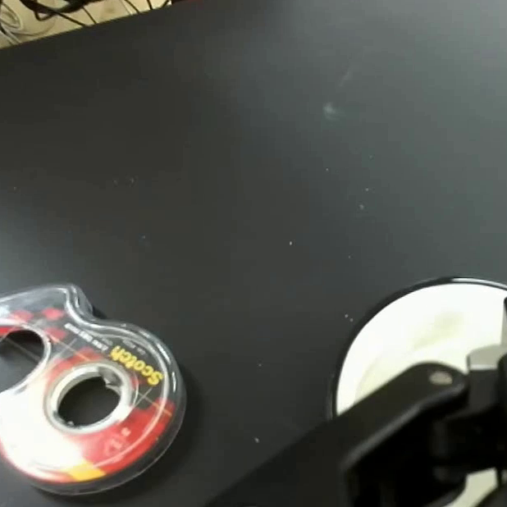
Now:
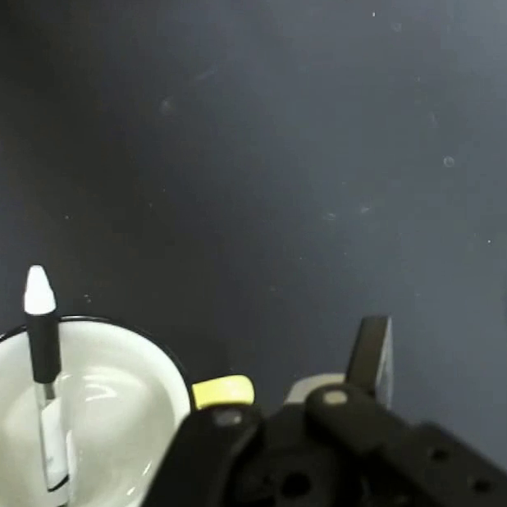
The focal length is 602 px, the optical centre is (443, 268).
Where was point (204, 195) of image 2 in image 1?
[407, 184]
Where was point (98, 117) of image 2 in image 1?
[273, 140]
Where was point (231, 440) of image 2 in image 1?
on the gripper
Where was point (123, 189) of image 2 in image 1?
[330, 201]
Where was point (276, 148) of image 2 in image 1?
[447, 121]
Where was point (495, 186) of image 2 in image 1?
out of view
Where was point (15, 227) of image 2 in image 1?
[248, 268]
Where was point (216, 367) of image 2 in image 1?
hidden
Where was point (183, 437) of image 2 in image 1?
on the gripper
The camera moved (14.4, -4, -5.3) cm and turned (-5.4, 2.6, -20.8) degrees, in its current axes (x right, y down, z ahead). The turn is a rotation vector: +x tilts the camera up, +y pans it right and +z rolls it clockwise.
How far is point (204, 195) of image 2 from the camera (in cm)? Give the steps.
In image 1: (407, 184)
Lens distortion: small
With the camera's turn undone = (407, 184) rotated by (5.4, -2.6, 20.8) degrees = (422, 114)
Shift in x = 422 - 204 = 218 px
Pixels from centre = 422 - 443 = -21 px
Depth = (focal length * move right - pixels from centre * move ahead) / shift = (602 * 14.4 - (-21) * (-5.3)) / 218 = (8668.8 - 111.3) / 218 = 8557.5 / 218 = 39.3 cm
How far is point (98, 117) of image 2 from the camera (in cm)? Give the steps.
In image 1: (273, 140)
Lens distortion: small
With the camera's turn undone = (273, 140) rotated by (5.4, -2.6, 20.8) degrees = (308, 19)
Shift in x = 308 - 98 = 210 px
Pixels from centre = 308 - 443 = -135 px
Depth = (focal length * move right - pixels from centre * move ahead) / shift = (602 * 14.4 - (-135) * (-5.3)) / 210 = (8668.8 - 715.5) / 210 = 7953.3 / 210 = 37.9 cm
